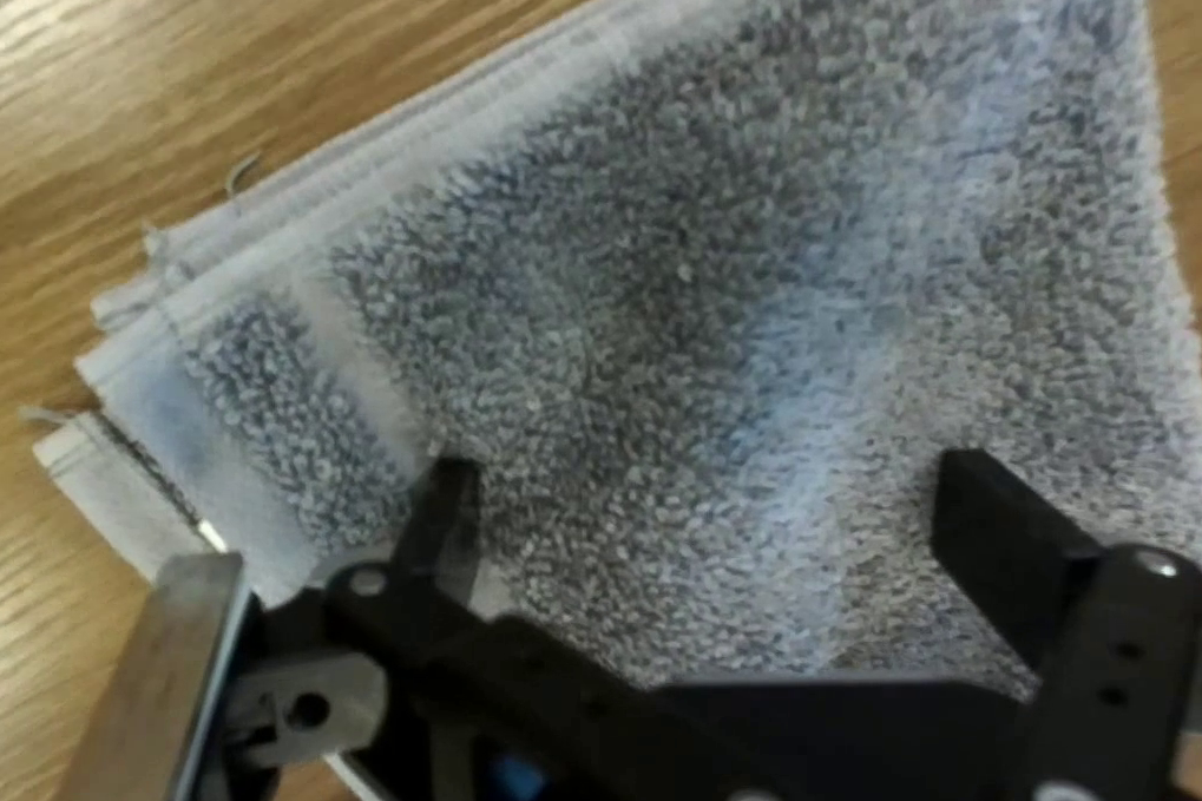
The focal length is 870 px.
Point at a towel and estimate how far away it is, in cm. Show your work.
Position in the image: (742, 255)
Edge pixels: (100, 326), (1191, 326)
Size in the image = 1191 - 100 = 1091 px
Physical size: about 20.0 cm
Depth = focal length * physical size / size in the image = 870 * 20.0 / 1091 = 15.9 cm
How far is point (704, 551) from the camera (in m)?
0.169
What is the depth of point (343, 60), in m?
0.139
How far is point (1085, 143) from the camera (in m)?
0.153
